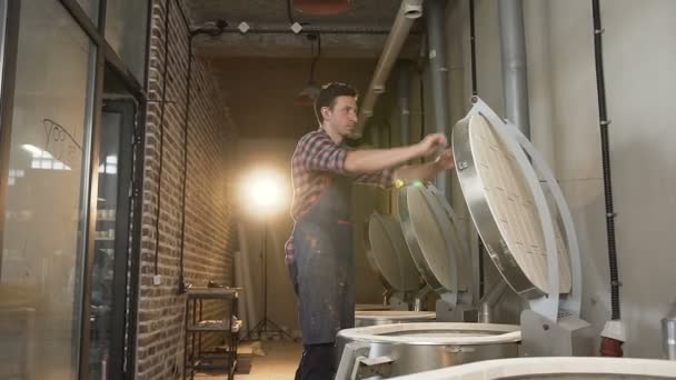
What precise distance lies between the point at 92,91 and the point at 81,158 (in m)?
0.35

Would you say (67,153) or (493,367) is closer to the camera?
(493,367)

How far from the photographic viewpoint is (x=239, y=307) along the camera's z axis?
28.1 ft

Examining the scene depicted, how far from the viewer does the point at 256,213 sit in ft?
31.0

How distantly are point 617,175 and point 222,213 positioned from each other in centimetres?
674

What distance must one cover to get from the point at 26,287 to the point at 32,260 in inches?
4.3

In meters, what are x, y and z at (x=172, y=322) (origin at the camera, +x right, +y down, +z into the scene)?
(-1.29, 1.04, 4.75)

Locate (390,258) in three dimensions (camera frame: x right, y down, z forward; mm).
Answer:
(373, 482, 4285)

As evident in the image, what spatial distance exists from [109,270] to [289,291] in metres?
5.63

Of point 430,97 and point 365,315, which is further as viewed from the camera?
point 430,97

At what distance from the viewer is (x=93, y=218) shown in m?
3.04

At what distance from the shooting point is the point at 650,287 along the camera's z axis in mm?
1903

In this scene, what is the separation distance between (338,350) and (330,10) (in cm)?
203

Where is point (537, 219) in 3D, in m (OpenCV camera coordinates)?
(0.59, 0.09, 1.81)

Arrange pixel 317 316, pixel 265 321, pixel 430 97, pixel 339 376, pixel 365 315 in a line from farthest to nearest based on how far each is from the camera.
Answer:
pixel 265 321 > pixel 430 97 > pixel 365 315 > pixel 317 316 > pixel 339 376

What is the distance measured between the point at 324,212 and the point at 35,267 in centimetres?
121

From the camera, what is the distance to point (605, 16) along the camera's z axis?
215 centimetres

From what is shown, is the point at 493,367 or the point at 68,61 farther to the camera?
the point at 68,61

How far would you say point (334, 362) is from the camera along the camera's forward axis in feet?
6.77

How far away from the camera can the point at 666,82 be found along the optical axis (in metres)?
1.82

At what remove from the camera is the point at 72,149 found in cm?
280

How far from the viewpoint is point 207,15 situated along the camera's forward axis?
18.0ft

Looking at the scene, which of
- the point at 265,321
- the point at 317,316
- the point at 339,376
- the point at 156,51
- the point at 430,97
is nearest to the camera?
the point at 339,376
